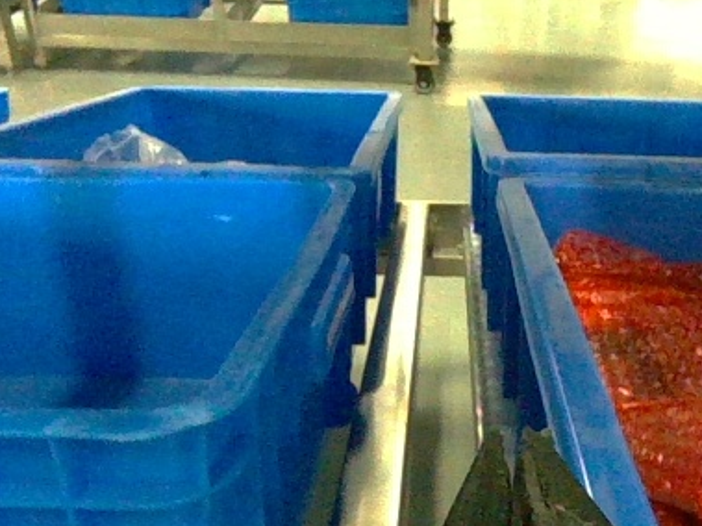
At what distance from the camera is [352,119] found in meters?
0.972

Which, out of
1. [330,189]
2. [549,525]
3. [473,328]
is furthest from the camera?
[473,328]

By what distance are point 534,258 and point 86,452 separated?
0.217m

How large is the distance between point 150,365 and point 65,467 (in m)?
0.358

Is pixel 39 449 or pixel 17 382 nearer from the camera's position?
pixel 39 449

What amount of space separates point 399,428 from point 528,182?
0.632 feet

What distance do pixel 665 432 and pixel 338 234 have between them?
200 millimetres

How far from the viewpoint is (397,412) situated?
20.33 inches

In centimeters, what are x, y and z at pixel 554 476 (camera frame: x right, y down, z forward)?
(2.4, 2.6, 8.6)

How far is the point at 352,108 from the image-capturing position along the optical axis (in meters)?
0.969

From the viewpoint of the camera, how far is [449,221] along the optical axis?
3.382 ft

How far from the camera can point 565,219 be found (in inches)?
20.39

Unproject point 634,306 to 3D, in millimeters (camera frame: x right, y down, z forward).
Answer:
(179, 27, 449)

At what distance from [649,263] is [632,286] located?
0.023 meters

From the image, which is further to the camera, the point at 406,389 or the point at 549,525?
the point at 406,389

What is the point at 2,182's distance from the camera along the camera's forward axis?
546 millimetres

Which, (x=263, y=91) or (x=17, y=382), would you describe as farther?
(x=263, y=91)

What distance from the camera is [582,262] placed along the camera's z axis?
1.570 feet

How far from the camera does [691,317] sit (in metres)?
0.430

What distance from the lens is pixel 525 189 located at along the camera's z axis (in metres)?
0.509

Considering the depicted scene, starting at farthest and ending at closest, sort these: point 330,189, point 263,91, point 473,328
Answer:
point 263,91 → point 473,328 → point 330,189

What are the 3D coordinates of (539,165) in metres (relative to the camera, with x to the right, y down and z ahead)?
(0.137, -0.071, 0.527)

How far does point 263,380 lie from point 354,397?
0.283 m
